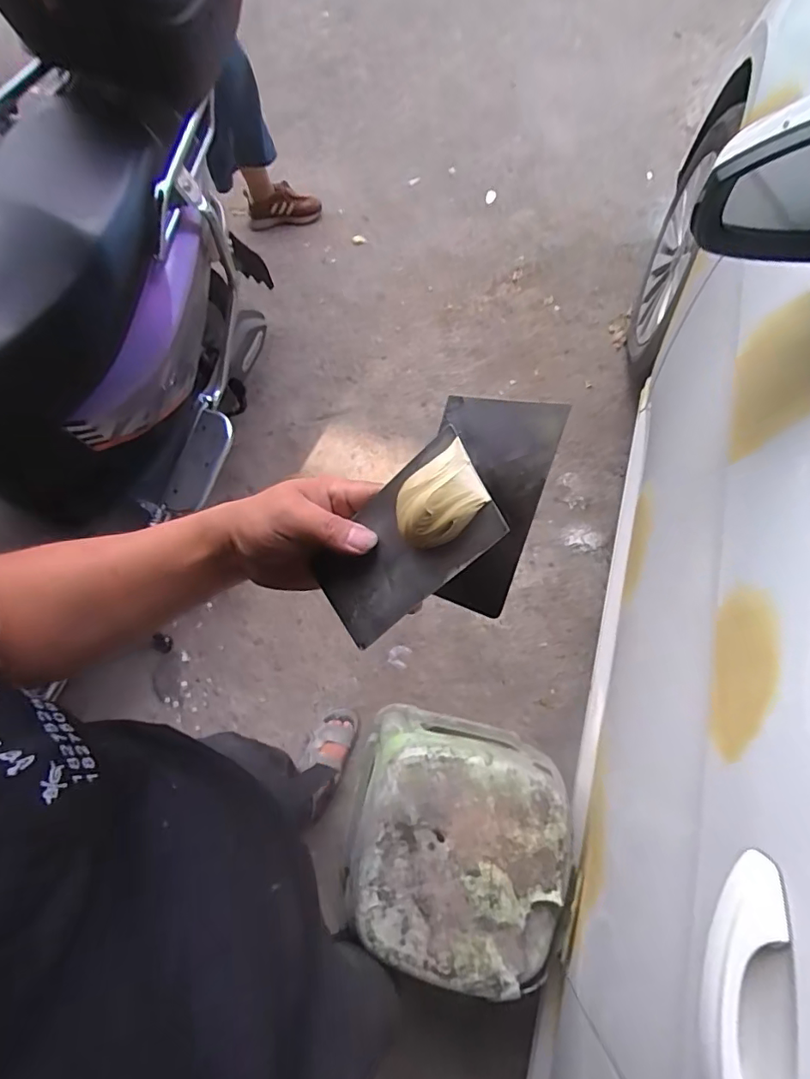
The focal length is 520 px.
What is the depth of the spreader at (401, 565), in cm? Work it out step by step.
Opposite edges: (328, 600), (479, 477)
True size ≈ 12.4 cm
Size in pixels = √((479 - 328)² + (600 - 477)²) = 195 px
Depth = focal length · true size / size in pixels = 520 · 12.4 / 195 = 33.1 cm
